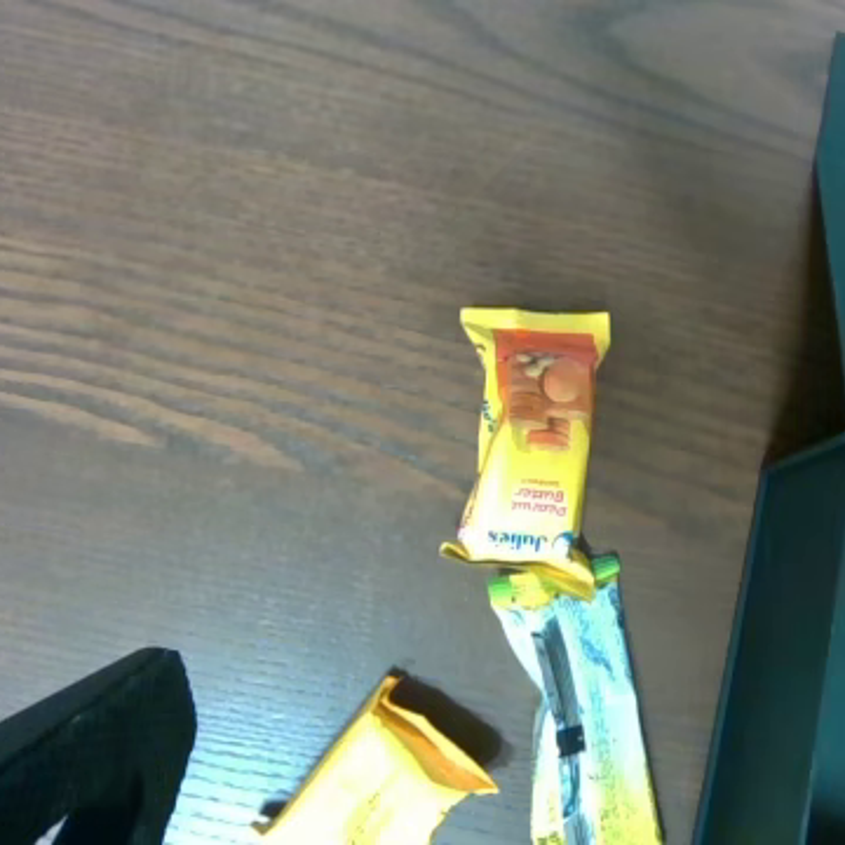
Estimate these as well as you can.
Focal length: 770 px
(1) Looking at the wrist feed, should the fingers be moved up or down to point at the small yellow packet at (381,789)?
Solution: down
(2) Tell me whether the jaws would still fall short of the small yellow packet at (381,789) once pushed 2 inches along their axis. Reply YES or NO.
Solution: YES
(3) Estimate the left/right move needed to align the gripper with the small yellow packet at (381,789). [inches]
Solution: left 2.2
